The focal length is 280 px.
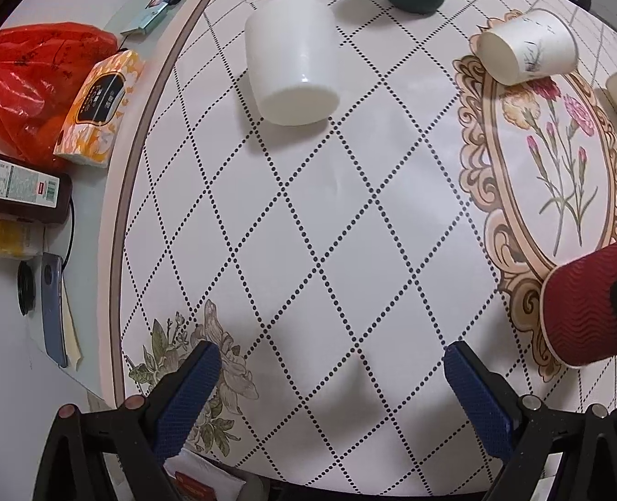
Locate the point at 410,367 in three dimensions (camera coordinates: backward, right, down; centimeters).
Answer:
(-18.3, 7.3, 8.6)

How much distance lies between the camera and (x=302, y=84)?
0.518 ft

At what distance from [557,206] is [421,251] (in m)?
0.14

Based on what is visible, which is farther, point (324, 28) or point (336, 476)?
point (336, 476)

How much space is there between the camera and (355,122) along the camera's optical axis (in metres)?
0.20

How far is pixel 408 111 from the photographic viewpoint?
0.20 m

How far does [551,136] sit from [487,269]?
5.91 inches

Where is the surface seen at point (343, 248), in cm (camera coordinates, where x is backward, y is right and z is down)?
(-19.9, 2.5, -0.1)

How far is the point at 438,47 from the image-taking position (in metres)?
0.19

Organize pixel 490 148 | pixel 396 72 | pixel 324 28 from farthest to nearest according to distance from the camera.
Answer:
pixel 396 72 → pixel 490 148 → pixel 324 28

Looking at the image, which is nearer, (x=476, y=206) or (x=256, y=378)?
(x=476, y=206)

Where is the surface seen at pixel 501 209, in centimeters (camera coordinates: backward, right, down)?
(-17.6, 14.6, -3.3)

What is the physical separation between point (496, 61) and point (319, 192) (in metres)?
0.20

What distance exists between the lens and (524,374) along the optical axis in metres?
0.16

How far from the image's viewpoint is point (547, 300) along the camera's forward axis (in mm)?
144

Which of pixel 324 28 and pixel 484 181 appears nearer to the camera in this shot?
pixel 324 28

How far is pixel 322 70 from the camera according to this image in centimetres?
16.0

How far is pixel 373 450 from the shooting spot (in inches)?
7.16

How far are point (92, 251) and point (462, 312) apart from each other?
1.242 feet

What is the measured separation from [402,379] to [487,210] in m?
0.14

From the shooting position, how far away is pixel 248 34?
0.17 m

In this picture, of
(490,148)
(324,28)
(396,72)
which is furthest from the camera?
(396,72)

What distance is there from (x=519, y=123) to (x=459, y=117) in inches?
2.38
